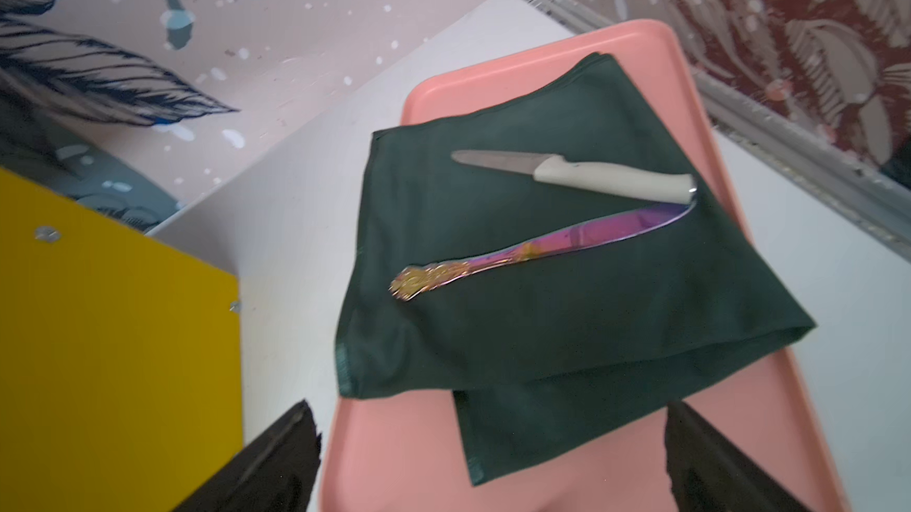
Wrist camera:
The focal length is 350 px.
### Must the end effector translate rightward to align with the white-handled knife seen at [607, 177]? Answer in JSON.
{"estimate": true}

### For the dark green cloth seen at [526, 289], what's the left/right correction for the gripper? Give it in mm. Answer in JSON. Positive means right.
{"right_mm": 26}

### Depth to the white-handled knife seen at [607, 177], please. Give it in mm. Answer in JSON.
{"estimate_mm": 250}

